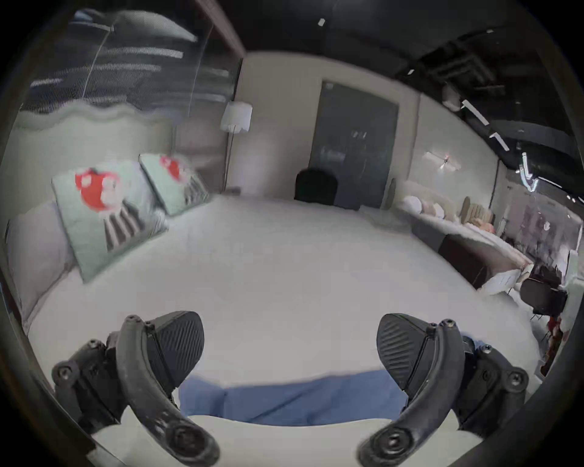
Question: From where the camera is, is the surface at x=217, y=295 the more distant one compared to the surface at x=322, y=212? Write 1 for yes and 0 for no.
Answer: 0

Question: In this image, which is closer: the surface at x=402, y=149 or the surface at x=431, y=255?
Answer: surface at x=431, y=255

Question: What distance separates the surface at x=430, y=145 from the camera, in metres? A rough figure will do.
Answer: 2.3

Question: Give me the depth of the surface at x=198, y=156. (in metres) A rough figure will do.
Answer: 1.7

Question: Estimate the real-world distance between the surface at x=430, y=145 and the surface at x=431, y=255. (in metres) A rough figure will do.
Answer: 3.1

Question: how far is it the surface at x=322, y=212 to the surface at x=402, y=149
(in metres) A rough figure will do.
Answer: 2.6

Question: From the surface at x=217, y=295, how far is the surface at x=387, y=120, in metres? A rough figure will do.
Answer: 3.3

